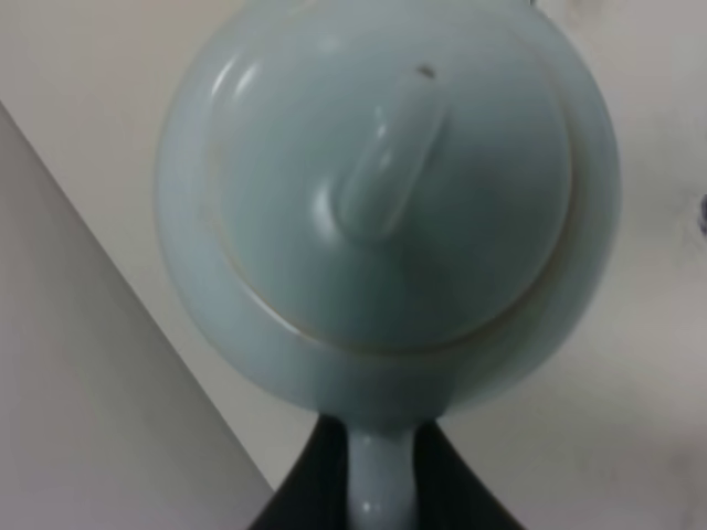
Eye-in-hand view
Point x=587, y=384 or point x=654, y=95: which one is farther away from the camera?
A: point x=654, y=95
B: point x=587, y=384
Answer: B
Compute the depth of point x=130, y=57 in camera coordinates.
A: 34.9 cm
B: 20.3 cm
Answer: A
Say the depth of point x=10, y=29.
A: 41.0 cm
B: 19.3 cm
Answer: A
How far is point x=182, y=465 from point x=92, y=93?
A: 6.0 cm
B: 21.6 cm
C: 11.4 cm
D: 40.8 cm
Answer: B
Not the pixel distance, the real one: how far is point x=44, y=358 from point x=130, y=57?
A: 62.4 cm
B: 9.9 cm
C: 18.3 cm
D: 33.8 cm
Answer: C
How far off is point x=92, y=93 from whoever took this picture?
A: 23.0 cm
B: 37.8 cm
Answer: B
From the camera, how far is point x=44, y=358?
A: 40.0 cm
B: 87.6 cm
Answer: A
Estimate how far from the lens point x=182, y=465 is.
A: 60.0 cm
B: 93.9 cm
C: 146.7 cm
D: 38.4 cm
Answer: D
